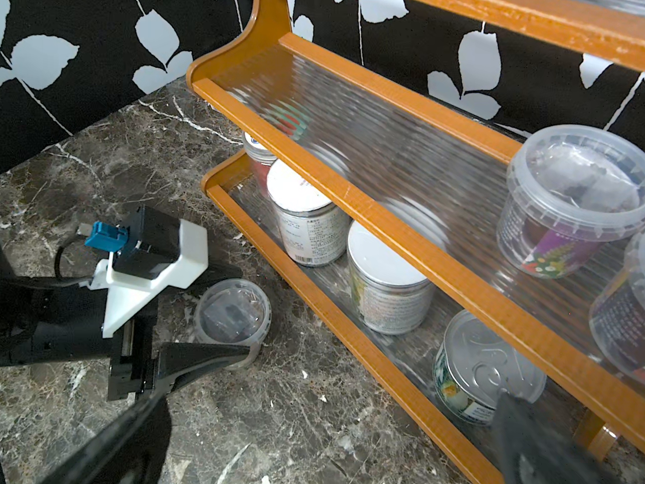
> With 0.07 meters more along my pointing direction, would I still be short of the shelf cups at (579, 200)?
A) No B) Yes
B)
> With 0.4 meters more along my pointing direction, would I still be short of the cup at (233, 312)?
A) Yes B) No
B)
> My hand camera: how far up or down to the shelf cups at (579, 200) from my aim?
up: 0.017 meters
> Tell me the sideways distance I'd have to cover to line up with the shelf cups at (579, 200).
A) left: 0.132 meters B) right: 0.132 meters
B)
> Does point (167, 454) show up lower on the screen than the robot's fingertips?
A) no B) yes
B)
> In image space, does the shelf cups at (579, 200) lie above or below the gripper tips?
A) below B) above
B)
